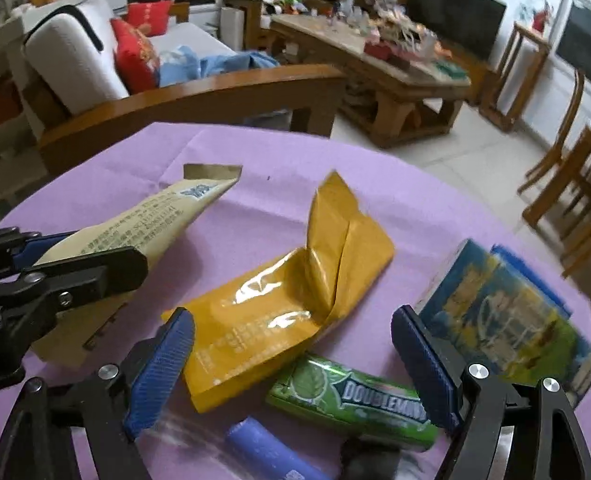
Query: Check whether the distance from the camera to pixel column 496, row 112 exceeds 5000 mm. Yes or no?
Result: No
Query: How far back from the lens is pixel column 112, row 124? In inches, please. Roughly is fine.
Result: 21 in
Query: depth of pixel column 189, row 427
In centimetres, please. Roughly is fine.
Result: 11 cm
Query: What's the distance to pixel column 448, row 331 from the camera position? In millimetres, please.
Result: 113 mm
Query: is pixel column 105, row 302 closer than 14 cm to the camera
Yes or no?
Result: Yes
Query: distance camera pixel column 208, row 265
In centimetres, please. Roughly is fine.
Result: 16 cm
